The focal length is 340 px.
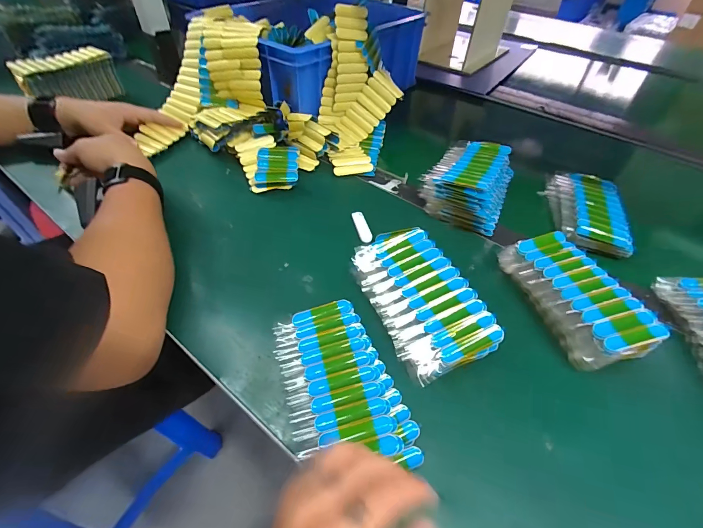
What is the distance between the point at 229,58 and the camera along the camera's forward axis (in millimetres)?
573

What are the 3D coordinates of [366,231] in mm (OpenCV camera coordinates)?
(20, -44, 462)

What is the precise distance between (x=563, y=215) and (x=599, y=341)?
0.224 metres

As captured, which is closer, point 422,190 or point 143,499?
point 422,190

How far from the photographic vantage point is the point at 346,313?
362mm

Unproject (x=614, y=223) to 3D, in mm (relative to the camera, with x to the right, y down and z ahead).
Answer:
(353, -55, 462)

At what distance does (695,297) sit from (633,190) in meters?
1.870

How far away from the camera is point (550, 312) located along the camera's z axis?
13.95 inches

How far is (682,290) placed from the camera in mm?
383

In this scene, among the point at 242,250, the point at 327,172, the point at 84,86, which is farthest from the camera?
the point at 84,86

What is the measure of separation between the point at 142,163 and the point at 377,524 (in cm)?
46.7

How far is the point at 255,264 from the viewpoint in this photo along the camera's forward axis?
1.661 ft

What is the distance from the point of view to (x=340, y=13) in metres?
0.539

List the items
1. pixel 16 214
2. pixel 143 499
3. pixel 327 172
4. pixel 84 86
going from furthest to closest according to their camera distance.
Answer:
1. pixel 16 214
2. pixel 143 499
3. pixel 84 86
4. pixel 327 172

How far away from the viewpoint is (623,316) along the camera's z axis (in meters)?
0.334

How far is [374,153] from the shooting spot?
0.603 meters

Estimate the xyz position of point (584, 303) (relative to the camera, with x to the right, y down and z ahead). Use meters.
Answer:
(0.236, 0.040, 0.349)

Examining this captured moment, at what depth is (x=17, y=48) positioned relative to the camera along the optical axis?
0.856 metres

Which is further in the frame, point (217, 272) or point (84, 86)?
point (84, 86)

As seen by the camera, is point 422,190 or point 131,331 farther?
point 422,190

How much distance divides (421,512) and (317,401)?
0.132 metres

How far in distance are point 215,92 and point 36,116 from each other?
0.278m

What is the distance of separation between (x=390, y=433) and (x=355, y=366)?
66mm
